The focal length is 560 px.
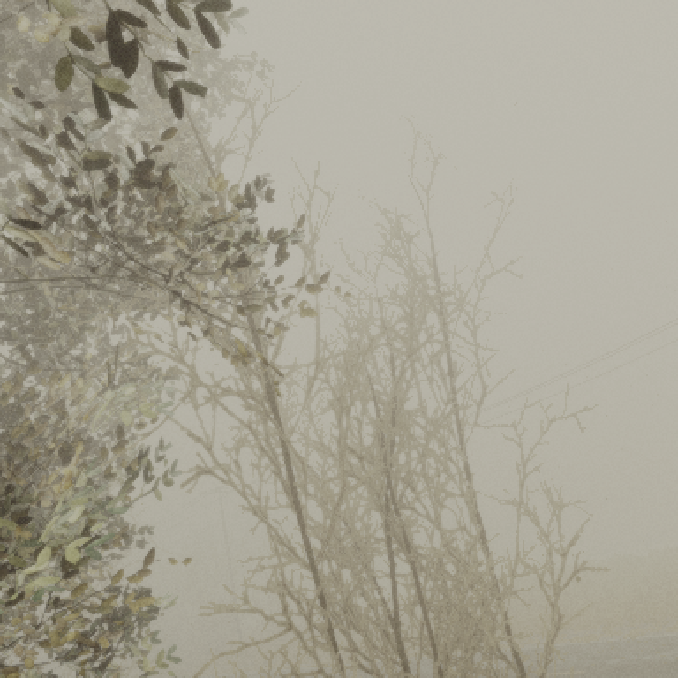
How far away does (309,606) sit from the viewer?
666cm

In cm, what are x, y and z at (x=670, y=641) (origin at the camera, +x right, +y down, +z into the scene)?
(1024, 936, 1562)

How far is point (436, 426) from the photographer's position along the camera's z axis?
9062 mm

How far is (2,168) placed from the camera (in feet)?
29.5

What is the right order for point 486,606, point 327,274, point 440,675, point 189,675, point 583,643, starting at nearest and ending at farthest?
point 327,274
point 440,675
point 486,606
point 583,643
point 189,675

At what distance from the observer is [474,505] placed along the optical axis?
833 centimetres

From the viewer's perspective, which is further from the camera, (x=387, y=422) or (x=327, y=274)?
(x=387, y=422)

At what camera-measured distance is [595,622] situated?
2100cm

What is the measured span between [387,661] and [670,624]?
16.4 m

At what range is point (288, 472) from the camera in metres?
7.20

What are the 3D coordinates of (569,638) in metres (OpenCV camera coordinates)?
(8.99, 11.62, 20.19)

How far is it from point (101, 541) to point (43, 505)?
199 inches

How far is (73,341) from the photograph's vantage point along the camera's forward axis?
8333 millimetres

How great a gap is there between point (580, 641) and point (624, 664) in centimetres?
493

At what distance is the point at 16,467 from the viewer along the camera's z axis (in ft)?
19.4

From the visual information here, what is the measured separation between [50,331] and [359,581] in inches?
210

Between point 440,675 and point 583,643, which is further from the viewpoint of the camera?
point 583,643

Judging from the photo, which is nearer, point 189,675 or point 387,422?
point 387,422

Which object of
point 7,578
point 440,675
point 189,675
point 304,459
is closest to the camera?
point 304,459
